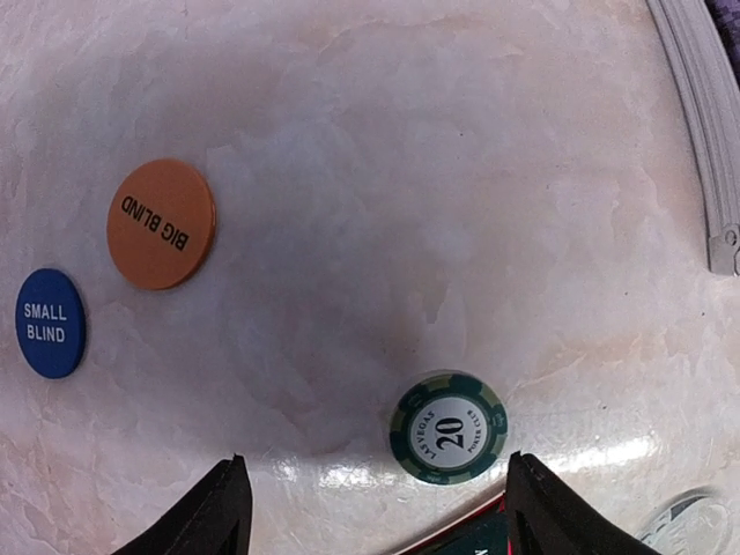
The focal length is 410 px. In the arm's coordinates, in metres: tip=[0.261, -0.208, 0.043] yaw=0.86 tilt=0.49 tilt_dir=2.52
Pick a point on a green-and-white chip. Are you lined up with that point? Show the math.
Green-and-white chip: at (448, 427)
Spot straight below the gripper: (381, 431)
Error right in the image ≈ 0.022 m
Error up in the image ≈ 0.002 m
Image right, in the arm's axes = (cos(yaw), sin(yaw)) = (cos(0.86), sin(0.86)) = (0.652, 0.758)
Image up, in the arm's axes = (-sin(yaw), cos(yaw)) = (-0.758, 0.652)
Move = error right × image right + error up × image up = 0.022 × (0.652, 0.758) + 0.002 × (-0.758, 0.652) = (0.013, 0.018) m
New position = tip + move = (0.261, -0.208) + (0.013, 0.018) = (0.274, -0.190) m
Distance to move = √(0.013² + 0.018²) = 0.022 m
Lined up (within 0.02 m)? 0.022 ≥ 0.02, so no
